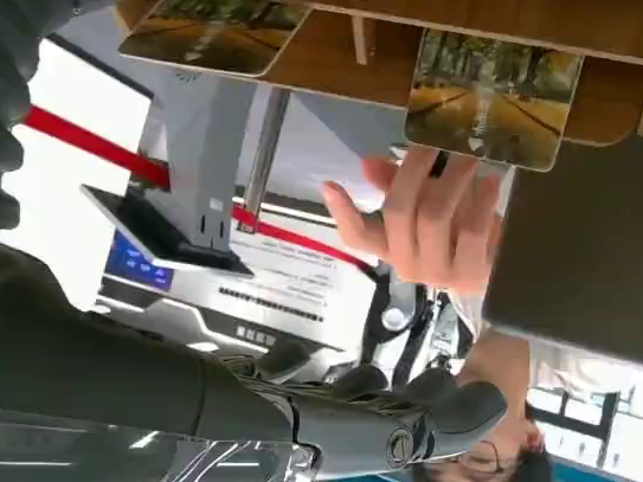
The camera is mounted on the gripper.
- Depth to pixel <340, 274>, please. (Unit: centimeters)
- 750.7 centimeters
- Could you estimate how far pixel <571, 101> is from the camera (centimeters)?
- 17.1 centimeters
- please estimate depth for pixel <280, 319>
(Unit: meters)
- 7.862 meters
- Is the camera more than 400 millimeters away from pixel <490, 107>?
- no
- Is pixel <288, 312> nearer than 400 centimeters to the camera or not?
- no
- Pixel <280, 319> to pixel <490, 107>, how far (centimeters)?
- 781.1 centimeters
